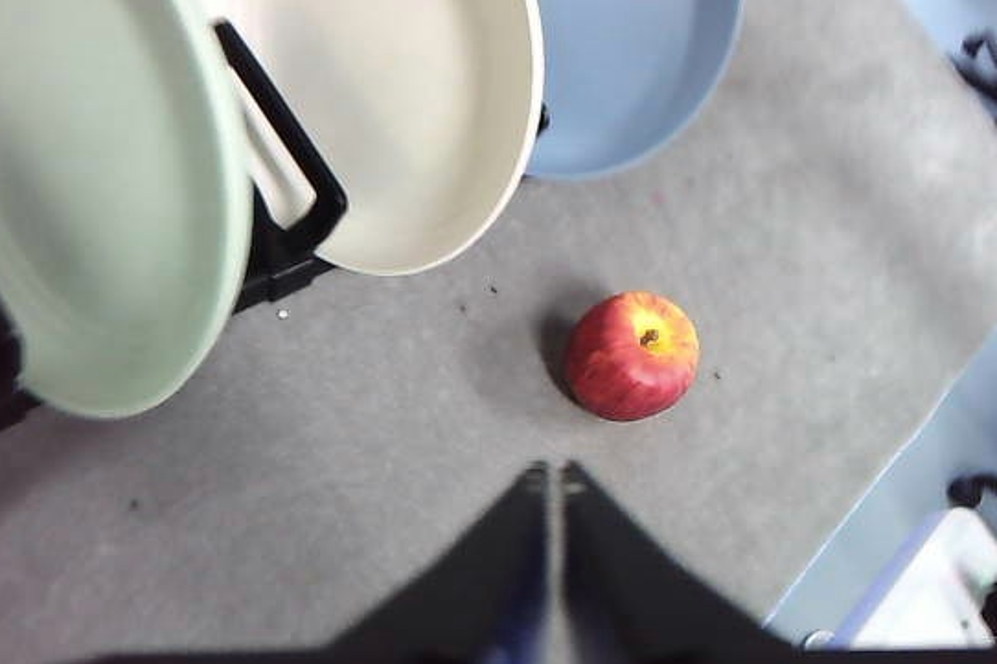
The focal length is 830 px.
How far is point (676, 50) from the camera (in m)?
0.46
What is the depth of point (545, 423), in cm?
47.4
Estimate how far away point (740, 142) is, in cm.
64.5
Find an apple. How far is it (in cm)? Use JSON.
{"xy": [633, 355], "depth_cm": 44.2}
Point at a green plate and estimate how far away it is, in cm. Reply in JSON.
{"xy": [105, 186], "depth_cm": 31.1}
